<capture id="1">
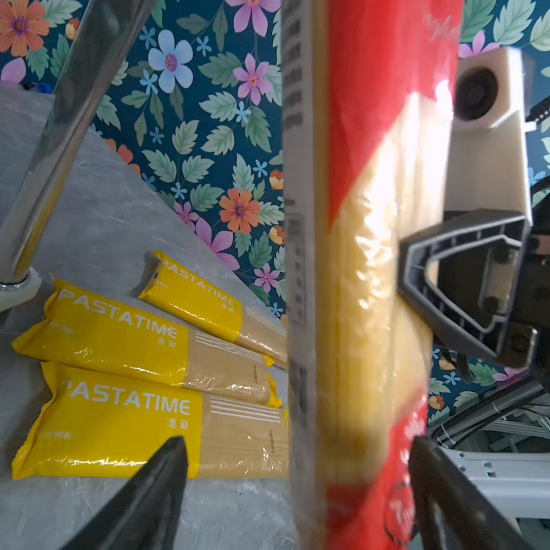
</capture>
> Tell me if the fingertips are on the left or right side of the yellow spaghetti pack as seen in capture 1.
Right
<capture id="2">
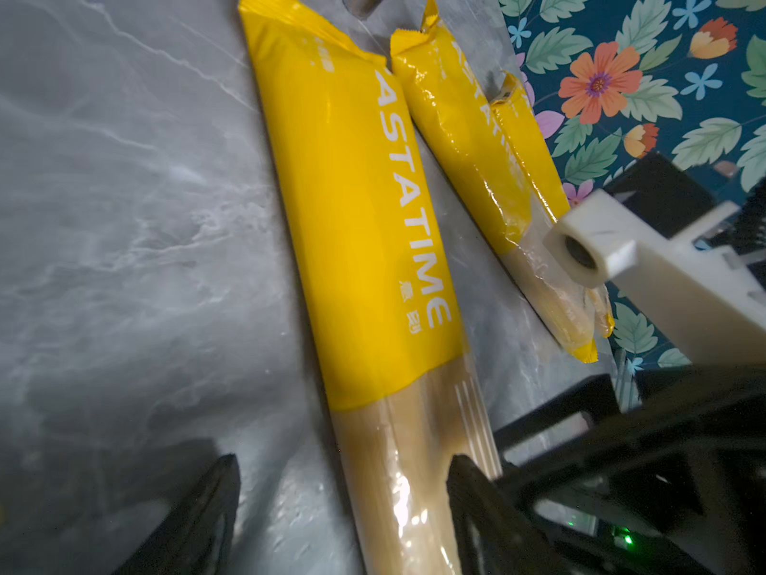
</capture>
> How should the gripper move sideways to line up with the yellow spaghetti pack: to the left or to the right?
Right
